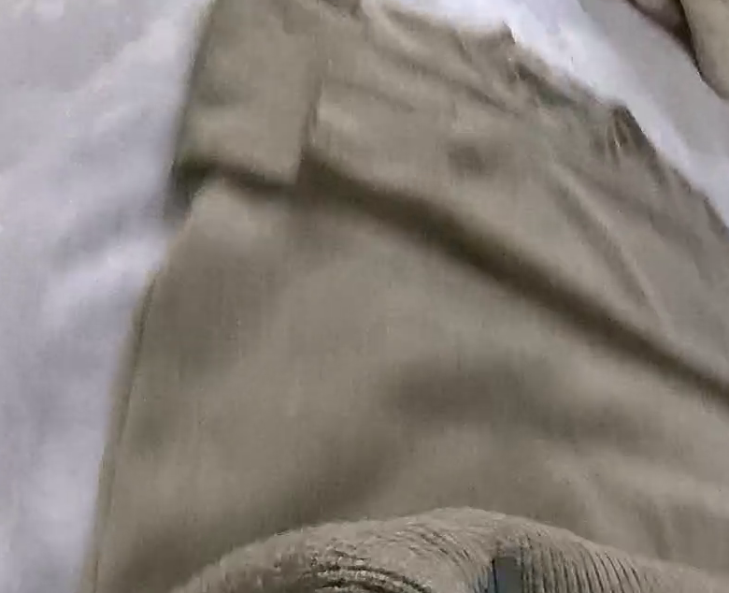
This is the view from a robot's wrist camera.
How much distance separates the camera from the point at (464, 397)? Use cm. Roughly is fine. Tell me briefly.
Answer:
About 25 cm from the camera.
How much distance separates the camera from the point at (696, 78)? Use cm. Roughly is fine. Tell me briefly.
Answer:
About 61 cm from the camera.
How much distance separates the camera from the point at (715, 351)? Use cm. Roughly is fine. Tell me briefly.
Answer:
About 37 cm from the camera.
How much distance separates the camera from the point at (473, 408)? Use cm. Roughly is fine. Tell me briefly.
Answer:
About 25 cm from the camera.
